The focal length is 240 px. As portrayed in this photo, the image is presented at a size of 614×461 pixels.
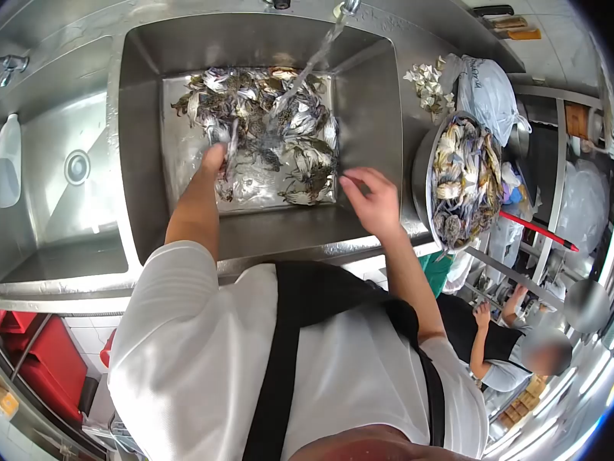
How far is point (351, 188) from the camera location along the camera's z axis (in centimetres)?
38.5

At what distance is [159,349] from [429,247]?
64.2cm

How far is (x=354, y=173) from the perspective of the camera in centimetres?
39.0

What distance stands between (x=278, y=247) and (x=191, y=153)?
0.481 metres

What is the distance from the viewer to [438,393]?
0.172 meters

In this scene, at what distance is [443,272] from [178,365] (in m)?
1.616

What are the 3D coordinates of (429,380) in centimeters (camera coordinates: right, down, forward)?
(13.3, 15.6, 18.7)

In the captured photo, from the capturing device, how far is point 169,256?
0.833 ft

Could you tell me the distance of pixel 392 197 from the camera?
0.366m

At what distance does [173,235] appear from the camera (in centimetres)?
32.5

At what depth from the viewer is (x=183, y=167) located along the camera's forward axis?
2.175ft

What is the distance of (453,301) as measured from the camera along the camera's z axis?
51.17 inches

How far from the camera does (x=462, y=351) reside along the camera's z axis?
1052mm

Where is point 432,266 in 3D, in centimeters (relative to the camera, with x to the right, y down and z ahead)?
(81.9, 23.1, 137.5)

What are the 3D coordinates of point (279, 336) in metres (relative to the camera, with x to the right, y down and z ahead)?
(-0.023, 0.094, 0.194)
